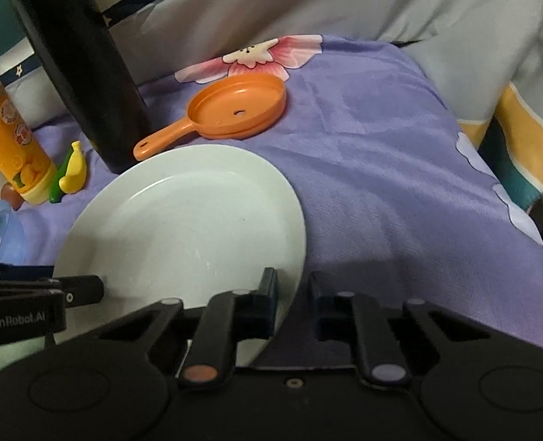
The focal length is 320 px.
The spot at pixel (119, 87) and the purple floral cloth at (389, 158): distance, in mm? I'd say 223 mm.
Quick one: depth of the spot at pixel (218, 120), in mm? I'd say 276 mm.
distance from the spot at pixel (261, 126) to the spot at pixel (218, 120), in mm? Close to 47 mm.
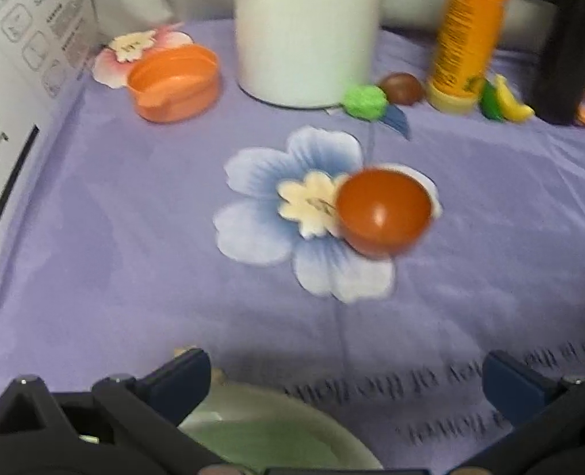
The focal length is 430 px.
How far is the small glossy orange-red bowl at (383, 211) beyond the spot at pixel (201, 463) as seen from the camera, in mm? The gap is 224 mm.
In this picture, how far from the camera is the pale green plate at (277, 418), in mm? It's about 201 mm away.
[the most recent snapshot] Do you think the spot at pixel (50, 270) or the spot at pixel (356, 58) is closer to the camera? The spot at pixel (50, 270) is nearer.
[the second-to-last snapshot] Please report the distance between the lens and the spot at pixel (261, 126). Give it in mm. Estimated at 255 mm.
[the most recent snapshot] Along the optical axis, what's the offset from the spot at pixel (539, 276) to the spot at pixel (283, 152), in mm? By about 81 mm.
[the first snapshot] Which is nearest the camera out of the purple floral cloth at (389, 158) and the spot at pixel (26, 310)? The spot at pixel (26, 310) is nearer.
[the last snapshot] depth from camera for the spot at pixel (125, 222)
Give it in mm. Looks like 305 mm.
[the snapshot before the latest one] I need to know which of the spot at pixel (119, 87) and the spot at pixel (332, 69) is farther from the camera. The farther one is the spot at pixel (332, 69).
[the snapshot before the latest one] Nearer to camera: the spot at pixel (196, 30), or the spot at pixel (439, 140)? The spot at pixel (439, 140), it seems.
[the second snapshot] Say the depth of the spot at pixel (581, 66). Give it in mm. I'd say 338 mm.
